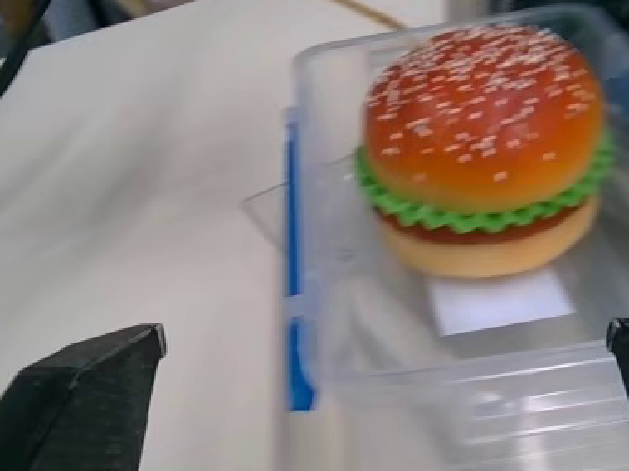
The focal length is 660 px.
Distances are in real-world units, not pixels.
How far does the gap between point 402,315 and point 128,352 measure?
0.202m

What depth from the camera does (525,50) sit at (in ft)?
0.816

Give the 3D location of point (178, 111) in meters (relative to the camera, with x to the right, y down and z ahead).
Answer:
(-0.099, -0.090, 0.495)

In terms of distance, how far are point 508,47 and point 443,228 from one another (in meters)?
0.076

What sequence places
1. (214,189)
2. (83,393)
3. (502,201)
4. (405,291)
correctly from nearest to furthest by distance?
1. (83,393)
2. (502,201)
3. (405,291)
4. (214,189)

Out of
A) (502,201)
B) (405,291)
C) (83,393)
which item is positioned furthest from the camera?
(405,291)

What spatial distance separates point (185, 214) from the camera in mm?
390

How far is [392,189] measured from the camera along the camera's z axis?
0.240 m

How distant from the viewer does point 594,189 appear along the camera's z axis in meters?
0.235

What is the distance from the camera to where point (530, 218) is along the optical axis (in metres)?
0.227

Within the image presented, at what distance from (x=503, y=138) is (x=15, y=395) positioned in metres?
0.185

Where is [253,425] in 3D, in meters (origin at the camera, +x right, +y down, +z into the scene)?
(-0.024, 0.075, 0.257)

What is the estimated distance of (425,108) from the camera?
0.237 meters

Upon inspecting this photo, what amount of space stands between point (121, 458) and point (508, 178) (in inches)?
6.72

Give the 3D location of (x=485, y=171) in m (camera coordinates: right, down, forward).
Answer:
(0.058, -0.022, 0.221)

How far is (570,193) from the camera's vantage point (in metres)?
0.230

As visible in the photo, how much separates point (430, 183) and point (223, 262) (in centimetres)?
15.0

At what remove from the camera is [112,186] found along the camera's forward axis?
1.412ft

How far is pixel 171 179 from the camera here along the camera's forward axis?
42.4cm

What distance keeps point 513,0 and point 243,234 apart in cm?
18.9

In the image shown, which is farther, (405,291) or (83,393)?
(405,291)

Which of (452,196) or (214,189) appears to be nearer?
(452,196)

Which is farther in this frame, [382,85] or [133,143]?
[133,143]
